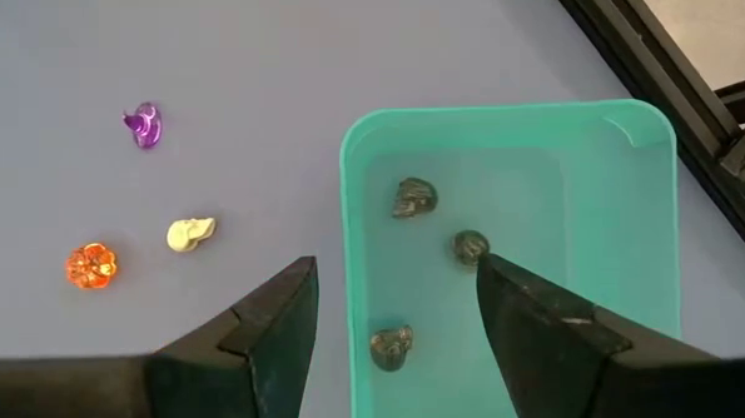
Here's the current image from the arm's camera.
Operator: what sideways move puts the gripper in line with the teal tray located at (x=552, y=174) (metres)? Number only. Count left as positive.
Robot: -0.092
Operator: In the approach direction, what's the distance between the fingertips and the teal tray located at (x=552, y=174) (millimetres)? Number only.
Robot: 111
